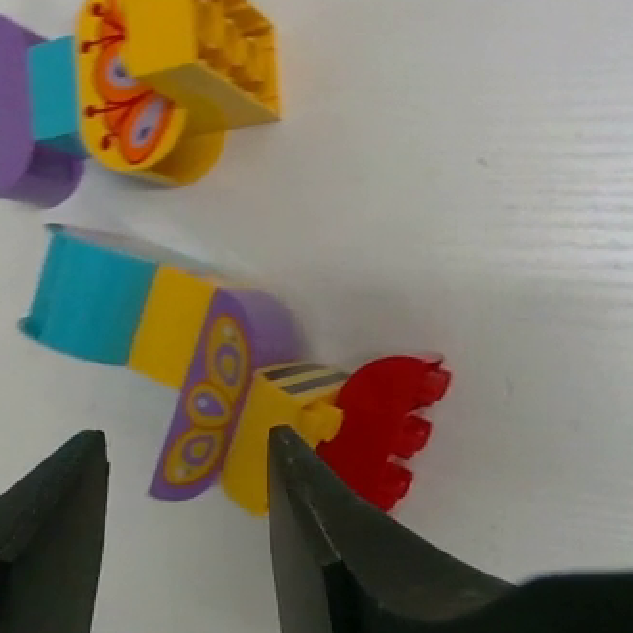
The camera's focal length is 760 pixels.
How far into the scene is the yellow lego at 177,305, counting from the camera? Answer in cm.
Roughly 21.3cm from the viewpoint.
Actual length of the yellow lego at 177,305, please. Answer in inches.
Roughly 1.3in.
